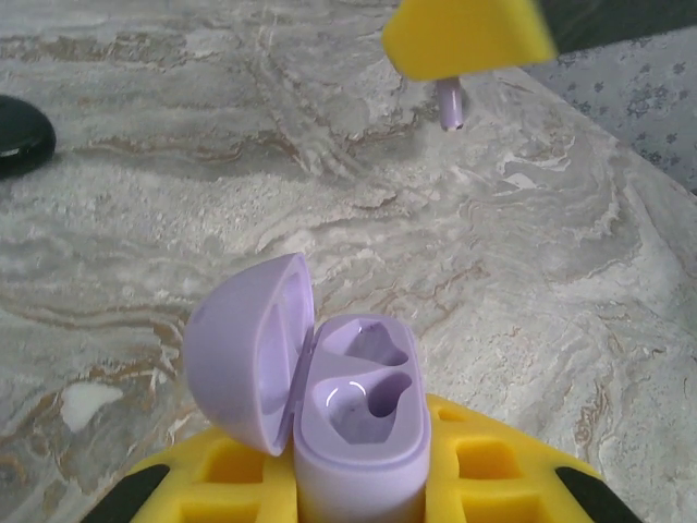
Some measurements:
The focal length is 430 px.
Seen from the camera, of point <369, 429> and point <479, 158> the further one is point <479, 158>.
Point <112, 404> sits eighteen centimetres from the camera.
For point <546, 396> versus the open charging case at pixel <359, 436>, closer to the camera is the open charging case at pixel <359, 436>.
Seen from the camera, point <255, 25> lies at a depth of thirty-eight centimetres.
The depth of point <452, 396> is twenty-three centimetres.
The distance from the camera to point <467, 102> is forty-four centimetres.
